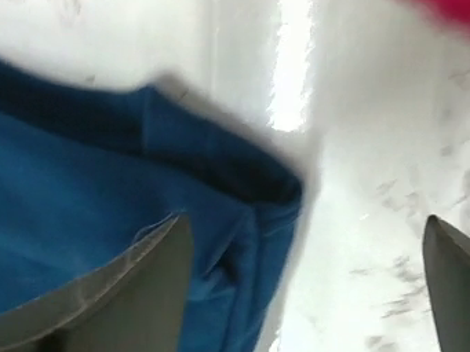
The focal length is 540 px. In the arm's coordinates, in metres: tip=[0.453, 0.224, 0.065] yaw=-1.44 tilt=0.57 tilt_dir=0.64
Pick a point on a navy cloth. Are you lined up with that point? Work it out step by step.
Navy cloth: pixel (17, 180)
Spot straight below the gripper: (349, 166)
Error right in the picture ≈ -0.113 m
Error up in the picture ≈ -0.004 m
Picture right, in the arm's axes = (cos(yaw), sin(yaw)) = (cos(-1.44), sin(-1.44)) = (0.130, -0.991)
Picture up, in the arm's axes = (-sin(yaw), cos(yaw)) = (0.991, 0.130)
Move = error right × picture right + error up × picture up = -0.113 × (0.130, -0.991) + (-0.004) × (0.991, 0.130) = (-0.019, 0.111) m
Target = tip + move = (0.453, 0.224) + (-0.019, 0.111) = (0.434, 0.335) m
Length of the move = √((-0.019)² + 0.111²) = 0.113 m
Lined up (within 0.02 m)? 0.113 ≥ 0.02, so no
